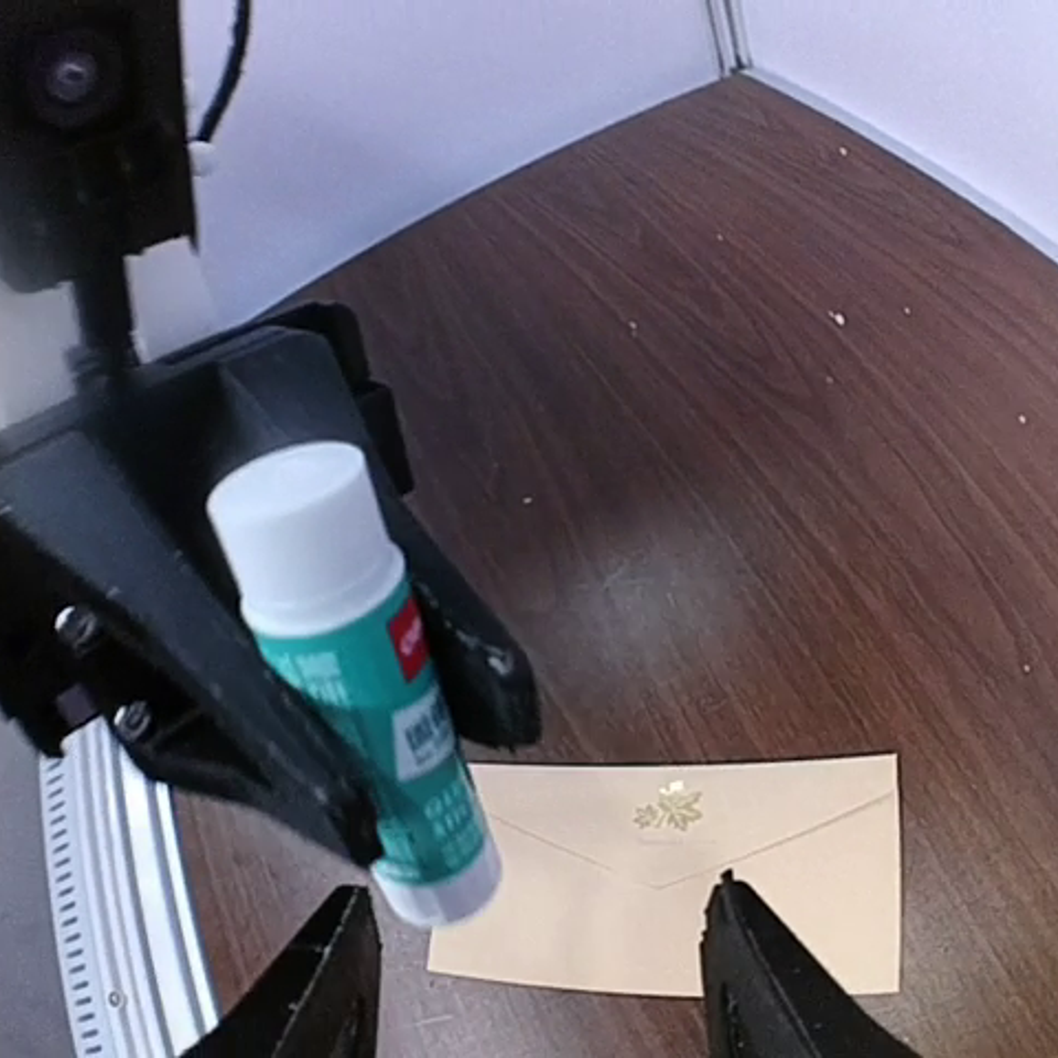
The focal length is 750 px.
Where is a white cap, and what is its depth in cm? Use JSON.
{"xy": [314, 560], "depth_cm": 7.1}
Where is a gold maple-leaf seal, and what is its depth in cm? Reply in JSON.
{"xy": [677, 810], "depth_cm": 32.6}
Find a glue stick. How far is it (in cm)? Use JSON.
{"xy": [329, 607], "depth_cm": 7.2}
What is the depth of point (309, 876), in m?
0.363
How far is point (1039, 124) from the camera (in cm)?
39.2
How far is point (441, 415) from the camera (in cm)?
51.3
